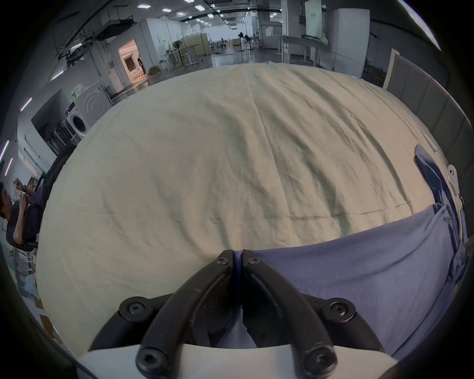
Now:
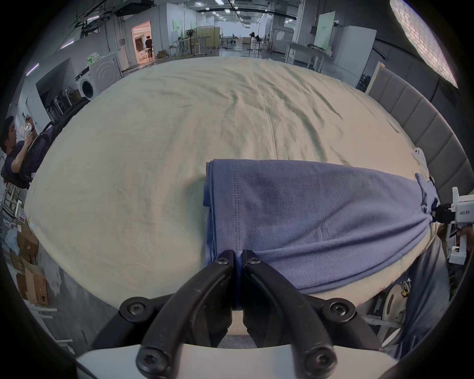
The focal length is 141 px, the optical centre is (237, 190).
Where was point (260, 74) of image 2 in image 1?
[255, 107]
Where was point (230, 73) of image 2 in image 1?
[201, 116]
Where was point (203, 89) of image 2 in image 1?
[142, 204]
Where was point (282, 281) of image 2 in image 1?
on the gripper
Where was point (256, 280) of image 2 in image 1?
on the gripper
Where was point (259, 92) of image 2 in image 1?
[252, 200]
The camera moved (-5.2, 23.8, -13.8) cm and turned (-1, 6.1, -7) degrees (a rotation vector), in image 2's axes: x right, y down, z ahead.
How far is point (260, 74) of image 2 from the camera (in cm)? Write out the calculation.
Match in image 1: (255, 107)
Lens distortion: too large to triangulate
Depth by eye ≈ 36.9 cm
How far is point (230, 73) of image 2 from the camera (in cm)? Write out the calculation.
Match in image 1: (201, 116)
Lens distortion: too large to triangulate
Depth by eye ≈ 36.0 cm
